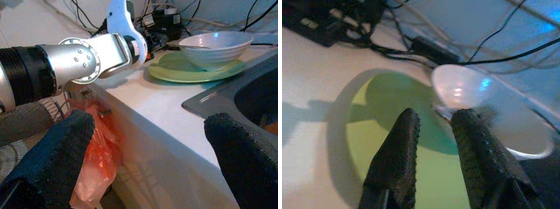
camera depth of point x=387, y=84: 25.3 cm
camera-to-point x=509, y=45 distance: 41.5 cm
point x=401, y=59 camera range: 37.4 cm
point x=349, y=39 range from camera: 32.7 cm
